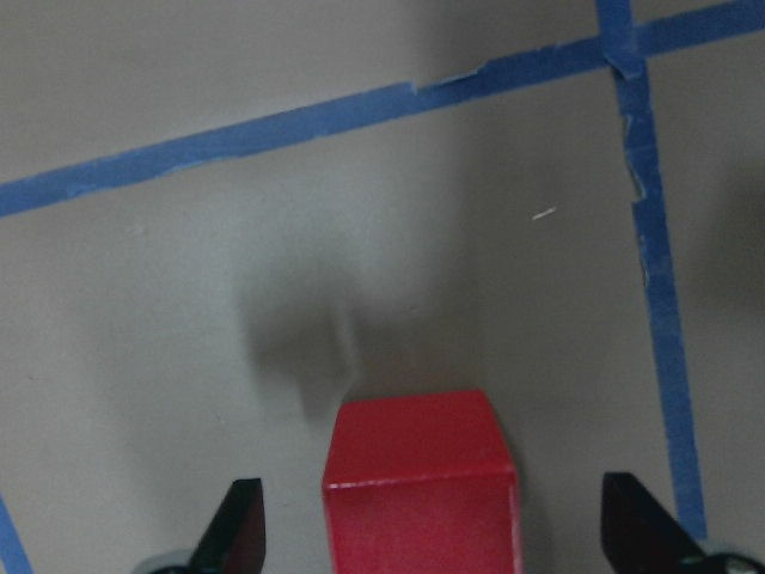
Pointing the fingers straight at the red block at (421,483) calls for a shift of 0.1 inches left and 0.4 inches up.
The camera sees the red block at (421,483) at a depth of 5.5 inches.
